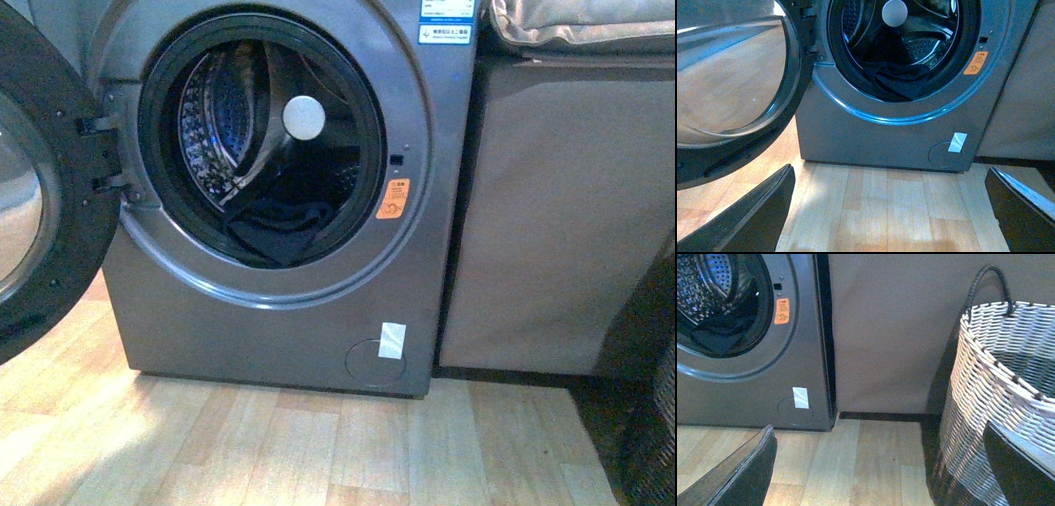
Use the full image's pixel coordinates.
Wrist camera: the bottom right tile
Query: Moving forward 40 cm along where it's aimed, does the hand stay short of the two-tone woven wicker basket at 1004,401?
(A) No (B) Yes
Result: (A) No
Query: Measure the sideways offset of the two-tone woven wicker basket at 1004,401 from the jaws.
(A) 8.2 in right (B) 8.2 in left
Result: (A) 8.2 in right
